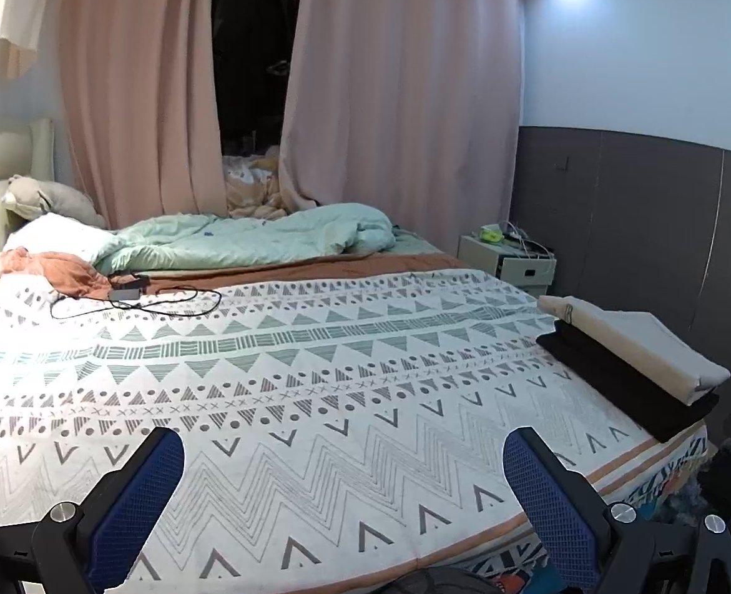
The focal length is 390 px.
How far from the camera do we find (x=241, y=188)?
1620mm

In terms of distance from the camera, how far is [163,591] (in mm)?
228

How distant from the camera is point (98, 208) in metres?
1.484

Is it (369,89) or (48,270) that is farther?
(369,89)

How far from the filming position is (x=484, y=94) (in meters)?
1.811

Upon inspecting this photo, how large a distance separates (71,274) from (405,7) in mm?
1919

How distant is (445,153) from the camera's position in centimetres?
186.5

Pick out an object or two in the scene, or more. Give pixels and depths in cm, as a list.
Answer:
- patterned bedspread [276, 383]: 59.5 cm
- mint duvet [251, 240]: 142.6 cm

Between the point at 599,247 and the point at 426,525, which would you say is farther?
the point at 599,247

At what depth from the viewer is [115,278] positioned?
1.042m

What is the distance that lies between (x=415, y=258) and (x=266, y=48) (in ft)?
4.896

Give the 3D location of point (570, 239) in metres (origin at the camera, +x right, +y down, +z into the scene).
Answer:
(1.140, -0.328, 1.899)

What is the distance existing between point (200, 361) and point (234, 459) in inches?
10.65

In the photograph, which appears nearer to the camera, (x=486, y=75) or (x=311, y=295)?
(x=311, y=295)

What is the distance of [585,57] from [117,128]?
2.369m

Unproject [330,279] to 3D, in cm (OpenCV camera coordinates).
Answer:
(-10.0, -5.0, 109.8)

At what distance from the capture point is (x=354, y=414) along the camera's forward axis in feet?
1.751

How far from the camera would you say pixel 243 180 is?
1.614 meters
